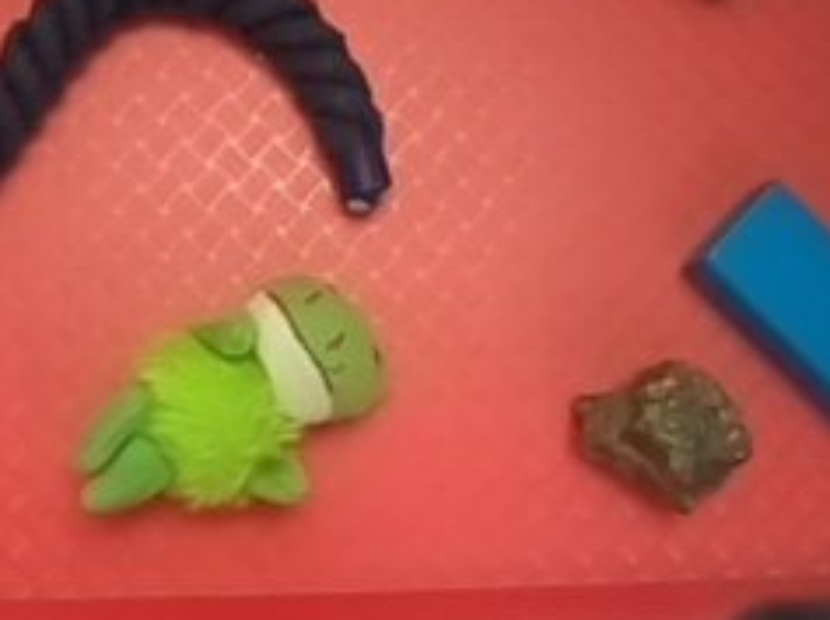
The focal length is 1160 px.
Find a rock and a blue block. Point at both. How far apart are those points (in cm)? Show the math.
Rock: at (663, 429), depth ≈ 25.7 cm
Blue block: at (814, 306), depth ≈ 27.3 cm
Offset in the image plane ≈ 5.1 cm
Depth offset = 27.3 − 25.7 = 1.6 cm
Distance = √(offset in the image plane² + depth offset²) = √(5.1² + 1.6²) = 5.3 cm
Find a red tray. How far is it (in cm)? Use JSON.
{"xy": [264, 604], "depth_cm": 27.9}
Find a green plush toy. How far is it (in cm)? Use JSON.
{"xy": [229, 401], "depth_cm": 25.7}
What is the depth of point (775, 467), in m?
0.286
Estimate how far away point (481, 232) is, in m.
0.288
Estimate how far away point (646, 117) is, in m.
0.291
